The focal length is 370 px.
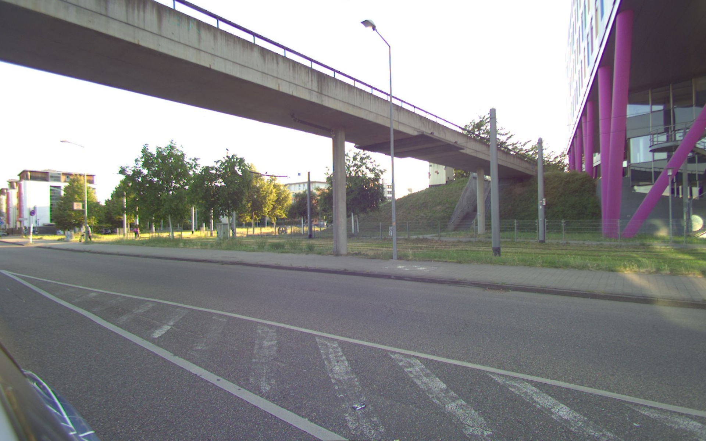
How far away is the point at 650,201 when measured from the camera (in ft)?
78.6

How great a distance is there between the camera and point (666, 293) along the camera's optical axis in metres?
7.47

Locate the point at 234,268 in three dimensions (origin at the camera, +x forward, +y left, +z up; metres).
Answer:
(13.78, 4.26, -1.79)

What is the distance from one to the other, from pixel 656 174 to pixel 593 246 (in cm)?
1552

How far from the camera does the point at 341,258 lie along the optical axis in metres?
15.5

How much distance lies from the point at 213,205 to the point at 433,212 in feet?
81.6

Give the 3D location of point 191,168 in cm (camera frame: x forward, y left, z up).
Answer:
(2835, 1204, 378)

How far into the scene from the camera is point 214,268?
45.0 ft

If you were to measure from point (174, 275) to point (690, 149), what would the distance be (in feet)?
97.1

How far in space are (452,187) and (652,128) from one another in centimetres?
1908

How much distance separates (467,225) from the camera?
38.8 meters

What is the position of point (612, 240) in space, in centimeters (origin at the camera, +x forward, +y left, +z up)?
(2228, -1609, -123)

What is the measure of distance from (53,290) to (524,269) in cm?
1234

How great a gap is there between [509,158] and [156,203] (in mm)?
29146

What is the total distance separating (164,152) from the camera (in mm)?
27577

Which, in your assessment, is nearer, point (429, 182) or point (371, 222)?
point (371, 222)

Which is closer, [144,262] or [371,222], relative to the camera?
[144,262]

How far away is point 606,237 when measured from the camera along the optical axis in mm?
24312

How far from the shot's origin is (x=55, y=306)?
681cm

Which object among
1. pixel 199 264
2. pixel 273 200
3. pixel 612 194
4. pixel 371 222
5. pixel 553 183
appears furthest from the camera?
pixel 273 200

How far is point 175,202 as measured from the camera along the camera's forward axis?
26290mm

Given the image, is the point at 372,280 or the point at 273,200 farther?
the point at 273,200

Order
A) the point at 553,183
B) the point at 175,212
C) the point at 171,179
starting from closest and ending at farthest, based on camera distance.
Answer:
the point at 175,212
the point at 171,179
the point at 553,183
